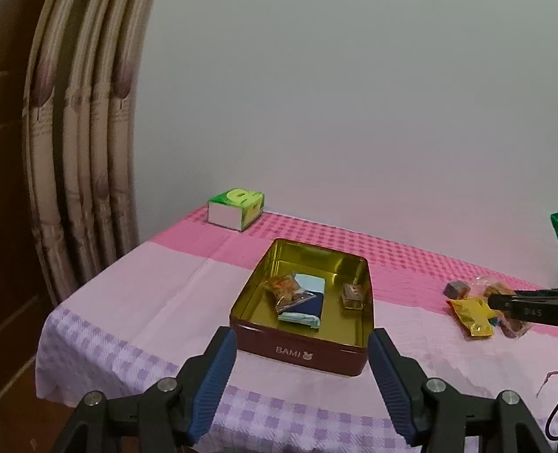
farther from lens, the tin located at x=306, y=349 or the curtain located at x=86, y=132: curtain
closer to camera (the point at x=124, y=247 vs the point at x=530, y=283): point at x=530, y=283
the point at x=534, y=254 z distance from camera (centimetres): 54.3
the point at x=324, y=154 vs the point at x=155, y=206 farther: point at x=155, y=206
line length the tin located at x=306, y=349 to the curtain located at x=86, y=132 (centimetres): 86.0
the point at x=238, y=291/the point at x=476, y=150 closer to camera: point at x=238, y=291
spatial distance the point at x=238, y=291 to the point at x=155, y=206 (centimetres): 64.0
